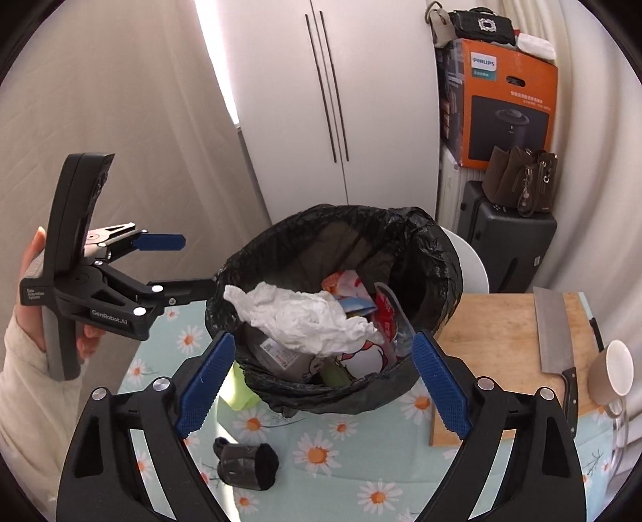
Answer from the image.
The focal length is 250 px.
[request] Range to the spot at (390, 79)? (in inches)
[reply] 32.4in
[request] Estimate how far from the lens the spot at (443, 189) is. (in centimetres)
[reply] 111.3cm
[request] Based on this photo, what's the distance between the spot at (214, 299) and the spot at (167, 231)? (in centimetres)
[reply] 69.7cm
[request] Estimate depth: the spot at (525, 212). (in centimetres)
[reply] 62.6cm
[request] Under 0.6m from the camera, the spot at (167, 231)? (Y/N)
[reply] N
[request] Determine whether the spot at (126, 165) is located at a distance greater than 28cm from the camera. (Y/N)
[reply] Y
